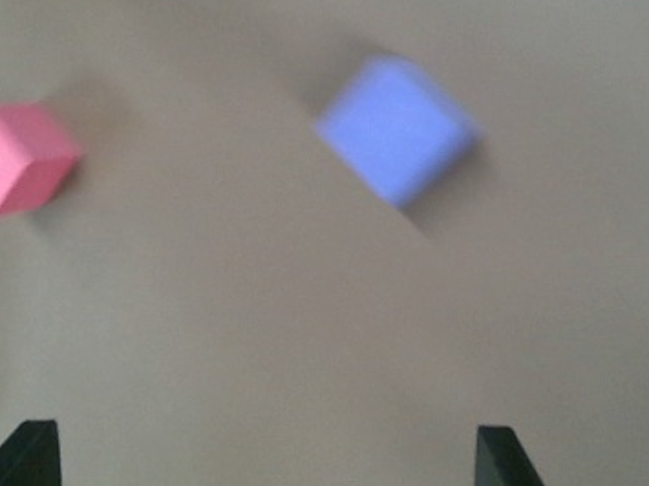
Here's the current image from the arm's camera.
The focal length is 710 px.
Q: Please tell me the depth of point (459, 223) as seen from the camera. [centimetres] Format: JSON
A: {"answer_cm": 46.4}
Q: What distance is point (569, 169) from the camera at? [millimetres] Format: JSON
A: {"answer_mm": 432}
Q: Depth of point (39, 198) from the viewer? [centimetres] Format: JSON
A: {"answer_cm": 55.7}
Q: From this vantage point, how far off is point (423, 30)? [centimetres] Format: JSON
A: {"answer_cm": 44.4}
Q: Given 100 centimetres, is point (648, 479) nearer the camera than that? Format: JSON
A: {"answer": true}
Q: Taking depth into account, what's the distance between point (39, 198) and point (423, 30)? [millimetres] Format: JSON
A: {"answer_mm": 326}
